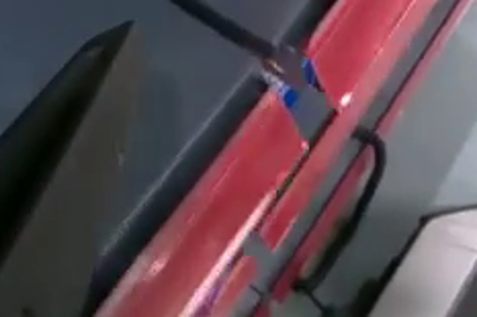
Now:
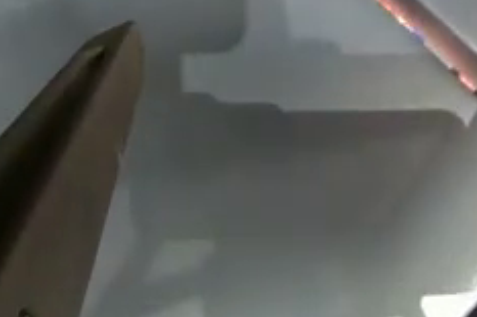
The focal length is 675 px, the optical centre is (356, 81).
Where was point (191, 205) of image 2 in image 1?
[5, 96]
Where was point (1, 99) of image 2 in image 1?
out of view
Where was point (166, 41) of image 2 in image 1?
out of view
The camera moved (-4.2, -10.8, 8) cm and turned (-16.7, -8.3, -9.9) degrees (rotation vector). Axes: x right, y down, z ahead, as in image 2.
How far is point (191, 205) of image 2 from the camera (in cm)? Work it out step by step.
In image 1: (5, 96)
Lens distortion: small
Corrected for the turn = (5, 96) rotated by (16.7, 8.3, 9.9) degrees = (127, -152)
Disparity in y = -152 - 205 = -357 px
Pixels from centre = -152 - 81 = -233 px
Depth = (focal length × move down - pixels from centre × move ahead) / disparity = (675 × (-10.8) - (-233) × 8) / (-357) = (-7290 - (-1864)) / (-357) = -5426 / (-357) = 15.2 cm
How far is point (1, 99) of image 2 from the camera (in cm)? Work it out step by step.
In image 1: out of view, so can't triangulate
Depth by eye ≈ 15.0 cm
